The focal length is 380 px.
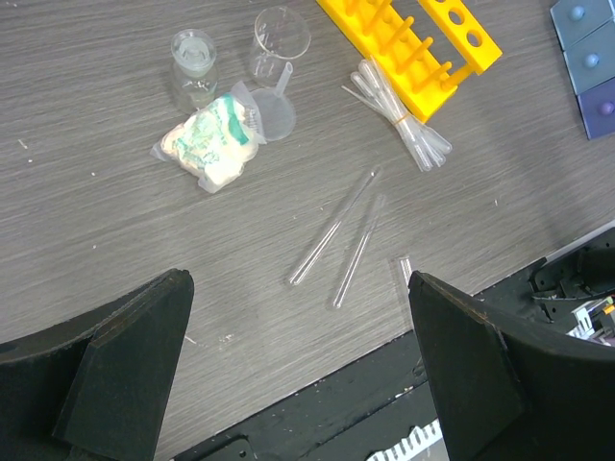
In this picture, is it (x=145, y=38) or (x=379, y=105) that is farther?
(x=379, y=105)

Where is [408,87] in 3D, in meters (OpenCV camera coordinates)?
(0.128, -0.184, 0.477)

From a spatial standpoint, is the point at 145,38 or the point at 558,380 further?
the point at 145,38

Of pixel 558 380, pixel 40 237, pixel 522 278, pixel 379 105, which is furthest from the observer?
pixel 522 278

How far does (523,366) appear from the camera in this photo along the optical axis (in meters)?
0.074

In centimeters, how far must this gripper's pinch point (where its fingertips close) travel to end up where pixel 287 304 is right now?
26.7

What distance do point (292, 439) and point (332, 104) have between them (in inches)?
14.99

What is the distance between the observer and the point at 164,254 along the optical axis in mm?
380

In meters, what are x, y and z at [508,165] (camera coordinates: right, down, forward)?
(0.280, -0.094, 0.524)

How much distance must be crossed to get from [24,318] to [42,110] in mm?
200

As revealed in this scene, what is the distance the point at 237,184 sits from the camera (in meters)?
0.411

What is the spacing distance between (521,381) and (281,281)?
1.128 feet

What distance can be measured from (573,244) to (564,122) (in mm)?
187

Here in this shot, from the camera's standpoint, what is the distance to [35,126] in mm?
363

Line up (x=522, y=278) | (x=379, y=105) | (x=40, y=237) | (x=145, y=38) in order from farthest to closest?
(x=522, y=278), (x=379, y=105), (x=145, y=38), (x=40, y=237)

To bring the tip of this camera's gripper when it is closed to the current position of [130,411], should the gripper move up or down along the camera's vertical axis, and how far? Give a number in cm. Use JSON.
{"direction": "down", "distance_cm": 2.8}

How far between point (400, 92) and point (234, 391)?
0.404 m

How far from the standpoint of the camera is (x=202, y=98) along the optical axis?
0.378 meters

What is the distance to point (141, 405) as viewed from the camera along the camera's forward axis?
0.103 metres

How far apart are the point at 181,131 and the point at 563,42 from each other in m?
0.599

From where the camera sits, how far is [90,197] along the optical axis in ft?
1.207

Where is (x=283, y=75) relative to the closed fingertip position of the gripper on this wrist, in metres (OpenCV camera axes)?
(-0.020, -0.167, 0.207)

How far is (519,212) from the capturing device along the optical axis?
518mm

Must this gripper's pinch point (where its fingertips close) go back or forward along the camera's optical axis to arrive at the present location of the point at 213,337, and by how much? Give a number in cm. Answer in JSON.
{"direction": "forward", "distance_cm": 23.4}

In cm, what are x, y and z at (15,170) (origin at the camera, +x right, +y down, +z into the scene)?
(-27.7, -5.9, 35.3)

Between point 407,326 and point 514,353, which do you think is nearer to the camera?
point 514,353

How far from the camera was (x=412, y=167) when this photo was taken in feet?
1.569
